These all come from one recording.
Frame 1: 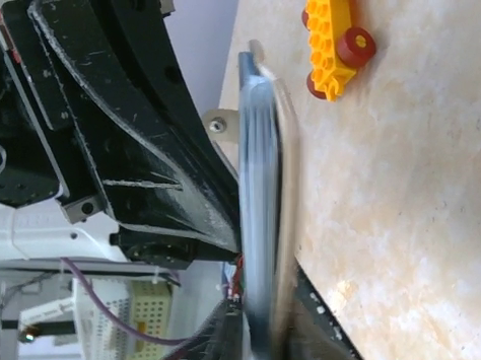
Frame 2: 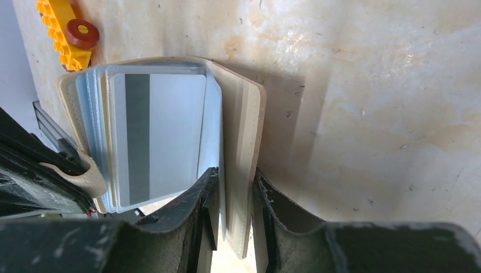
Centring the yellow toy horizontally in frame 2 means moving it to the right.
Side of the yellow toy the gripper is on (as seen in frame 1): left
